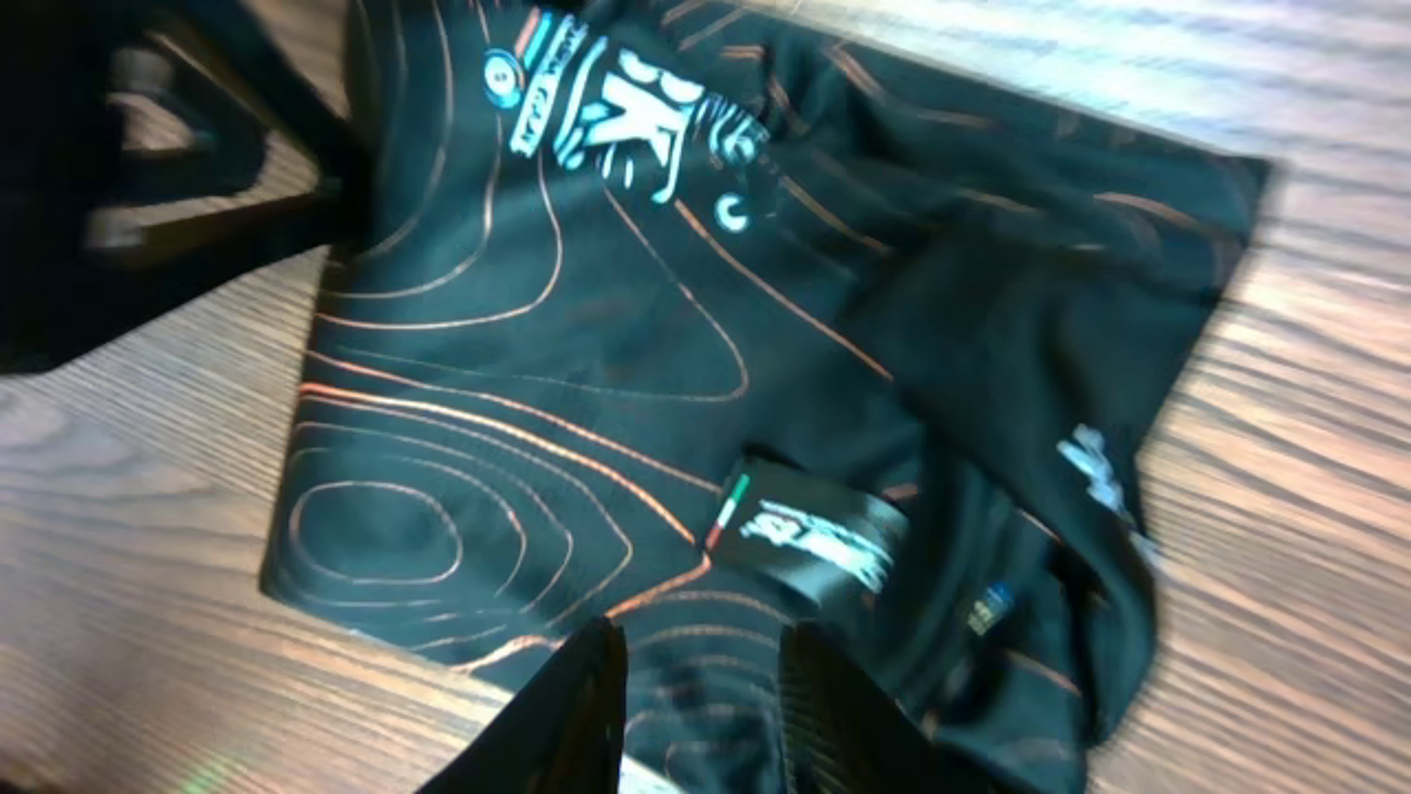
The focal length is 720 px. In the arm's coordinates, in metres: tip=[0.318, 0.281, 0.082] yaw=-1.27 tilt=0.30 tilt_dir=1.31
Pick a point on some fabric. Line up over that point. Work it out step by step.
Fabric: at (752, 241)
Where the gripper would land: (791, 442)
Gap right in the picture ≈ -0.011 m
Gap up in the picture ≈ 0.049 m
Picture right, in the arm's axes = (cos(yaw), sin(yaw)) = (cos(-1.27), sin(-1.27)) = (0.296, -0.955)
Picture up, in the arm's axes = (-sin(yaw), cos(yaw)) = (0.955, 0.296)
Move = gap right × picture right + gap up × picture up = -0.011 × (0.296, -0.955) + 0.049 × (0.955, 0.296) = (0.044, 0.025) m
New position = tip + move = (0.318, 0.281) + (0.044, 0.025) = (0.362, 0.306) m
Distance to move = √(0.044² + 0.025²) = 0.051 m
Lined up before the move (within 0.02 m)? 0.051 ≥ 0.02, so no
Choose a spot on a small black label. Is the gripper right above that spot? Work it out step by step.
Small black label: at (810, 532)
Where the gripper would land: (791, 442)
Gap right in the picture ≈ 0.007 m
Gap up in the picture ≈ -0.021 m
Picture right, in the arm's axes = (cos(yaw), sin(yaw)) = (cos(-1.27), sin(-1.27)) = (0.296, -0.955)
Picture up, in the arm's axes = (-sin(yaw), cos(yaw)) = (0.955, 0.296)
Move = gap right × picture right + gap up × picture up = 0.007 × (0.296, -0.955) + (-0.021) × (0.955, 0.296) = (-0.018, -0.013) m
New position = tip + move = (0.318, 0.281) + (-0.018, -0.013) = (0.300, 0.268) m
Distance to move = √((-0.018)² + (-0.013)²) = 0.022 m
Lined up (within 0.02 m)? 0.022 ≥ 0.02, so no
